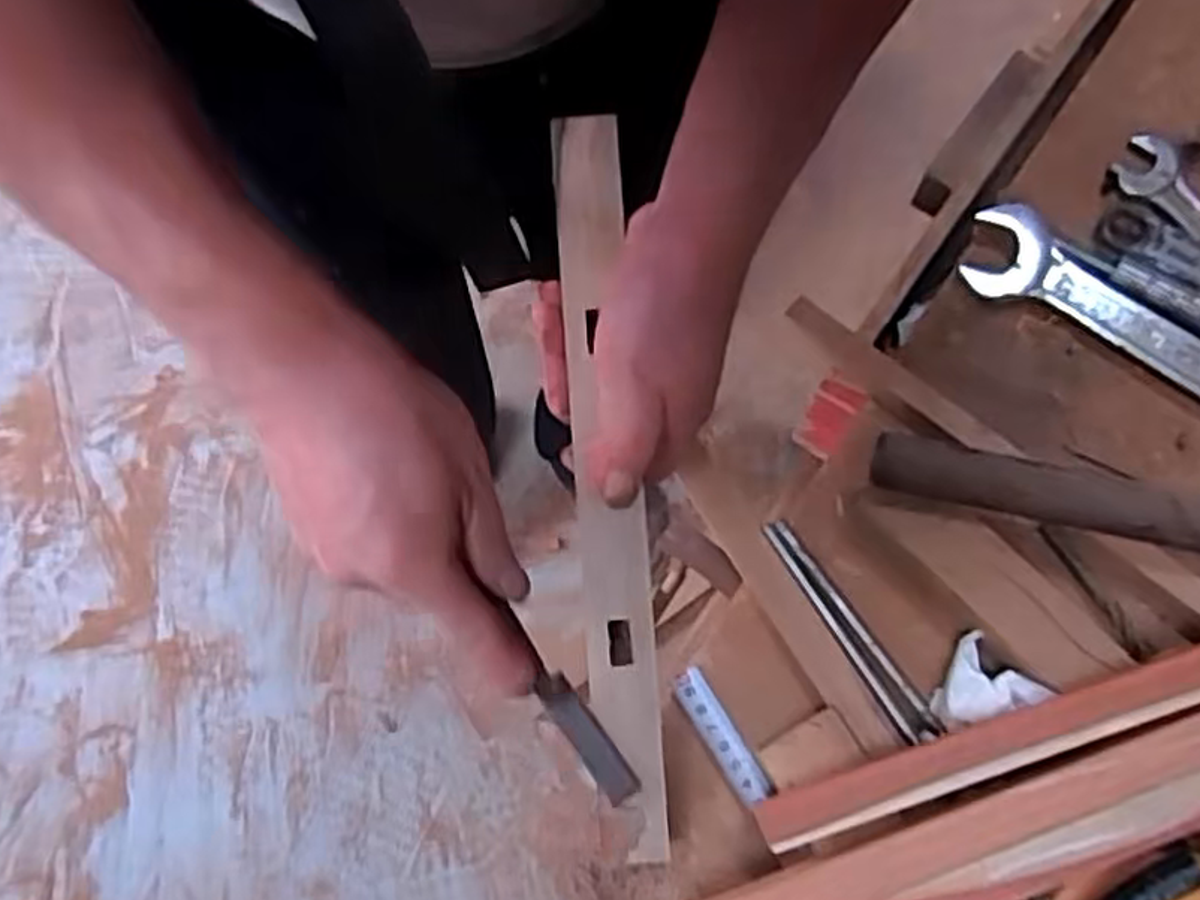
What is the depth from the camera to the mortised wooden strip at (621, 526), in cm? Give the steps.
Edge pixels: (588, 119), (631, 862)
Physical size across the line of sight ~ 32.7 cm
Size in pixels = sqrt((631 - 588)**2 + (862 - 119)**2) = 744 px
Focal length ~ 960 px
Depth = focal length * physical size / size in pixels = 960 * 32.7 / 744 = 42.2 cm
